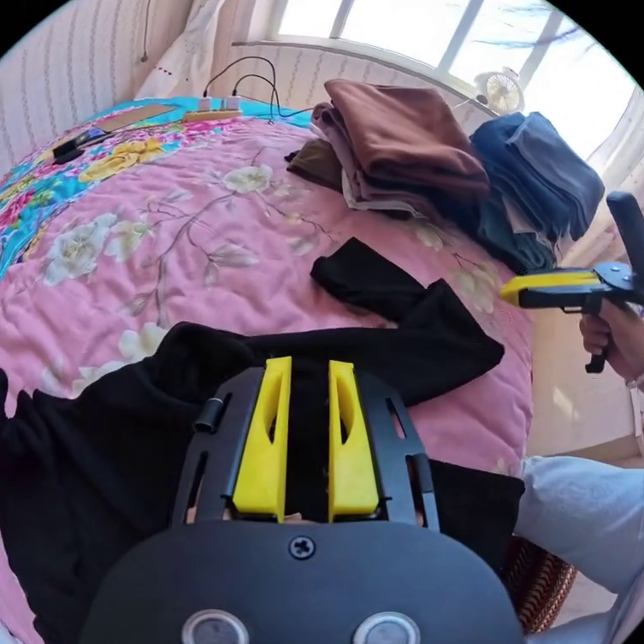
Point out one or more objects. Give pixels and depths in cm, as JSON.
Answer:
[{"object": "black long sleeve", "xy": [155, 445], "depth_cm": 16.8}, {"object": "pink floral bed", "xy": [180, 231], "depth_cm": 32.7}]

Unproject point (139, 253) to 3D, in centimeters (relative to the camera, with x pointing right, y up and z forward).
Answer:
(-26.3, 11.1, 28.9)

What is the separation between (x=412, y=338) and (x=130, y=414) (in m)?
0.329

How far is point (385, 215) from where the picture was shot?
1.601ft

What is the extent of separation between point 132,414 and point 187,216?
31.7cm

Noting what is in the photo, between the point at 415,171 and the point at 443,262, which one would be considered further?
the point at 443,262

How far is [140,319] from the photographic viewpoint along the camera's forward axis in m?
0.255

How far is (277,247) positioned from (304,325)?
141mm

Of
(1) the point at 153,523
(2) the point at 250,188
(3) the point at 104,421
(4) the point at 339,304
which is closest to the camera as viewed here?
(1) the point at 153,523

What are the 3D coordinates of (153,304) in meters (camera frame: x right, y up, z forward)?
(-0.216, 0.030, 0.268)

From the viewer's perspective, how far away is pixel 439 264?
0.447 meters

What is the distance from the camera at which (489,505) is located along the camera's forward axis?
21.2 cm

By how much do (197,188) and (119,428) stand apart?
1.408ft

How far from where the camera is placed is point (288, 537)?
0.042 metres

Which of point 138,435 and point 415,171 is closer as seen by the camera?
point 138,435

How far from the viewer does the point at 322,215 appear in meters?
0.438

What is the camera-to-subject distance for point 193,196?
0.380 m

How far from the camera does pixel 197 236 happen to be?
0.330 metres
